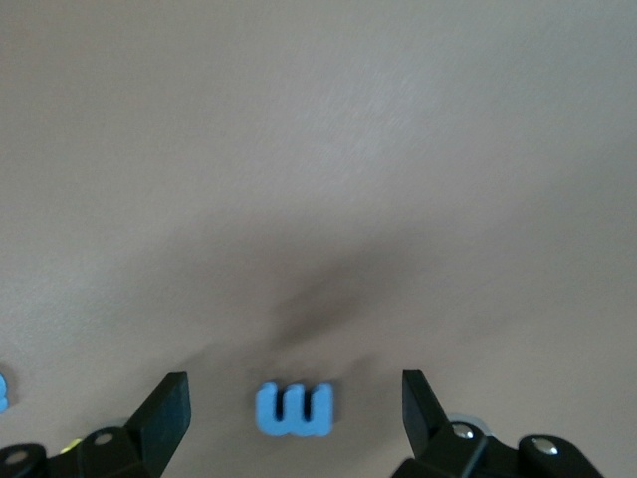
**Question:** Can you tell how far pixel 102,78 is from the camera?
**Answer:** 175 mm.

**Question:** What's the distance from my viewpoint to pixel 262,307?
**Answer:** 188 mm.

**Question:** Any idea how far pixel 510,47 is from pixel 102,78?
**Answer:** 188 mm.

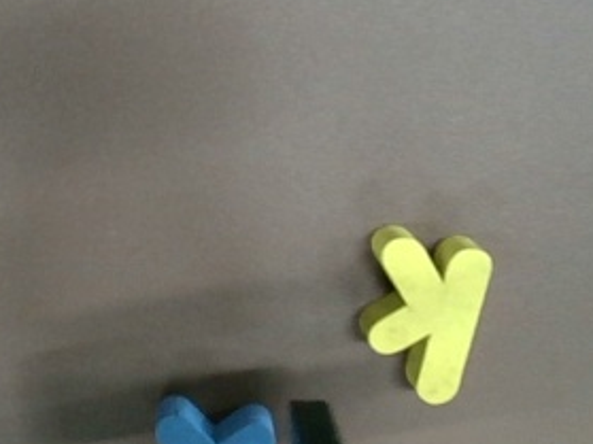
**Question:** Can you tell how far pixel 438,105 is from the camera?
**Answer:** 161 mm.

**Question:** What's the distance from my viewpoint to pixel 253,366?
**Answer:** 174 mm.

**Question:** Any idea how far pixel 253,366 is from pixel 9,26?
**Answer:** 84 mm.

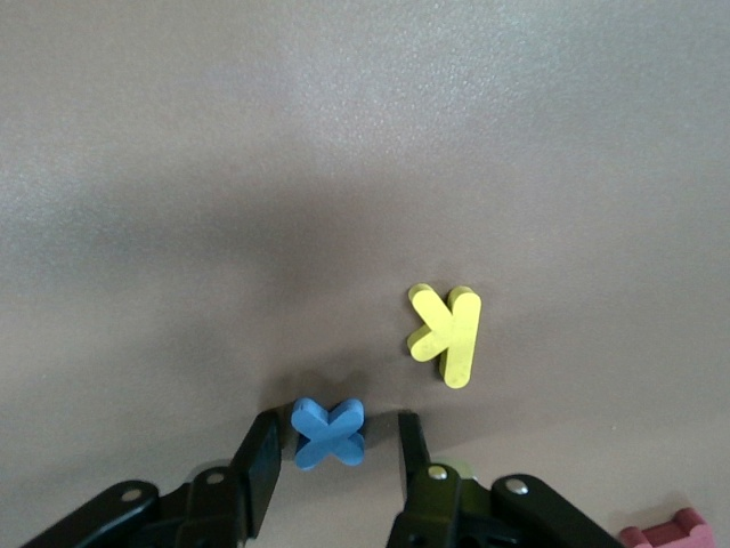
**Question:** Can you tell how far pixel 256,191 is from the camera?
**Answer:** 132 mm.

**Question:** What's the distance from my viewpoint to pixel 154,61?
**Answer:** 121 mm.

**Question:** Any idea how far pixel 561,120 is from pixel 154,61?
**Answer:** 119 mm.

